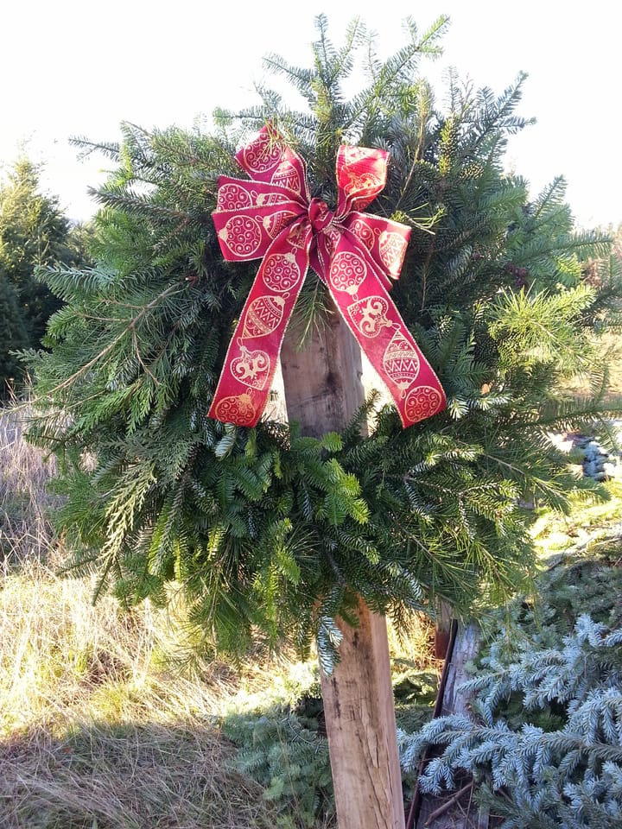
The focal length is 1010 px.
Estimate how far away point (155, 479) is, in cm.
129.6
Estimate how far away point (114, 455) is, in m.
1.398
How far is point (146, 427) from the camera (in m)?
1.379
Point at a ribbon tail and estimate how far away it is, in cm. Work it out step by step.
Pixel: (263, 329)
Opposite edges: (230, 422), (301, 220)
Apparent size = sqrt((301 - 230)^2 + (422 - 220)^2) = 214 px
Physical size: about 28.0 cm
Distance = focal length * physical size / apparent size = 1010 * 28.0 / 214 = 132.1 cm
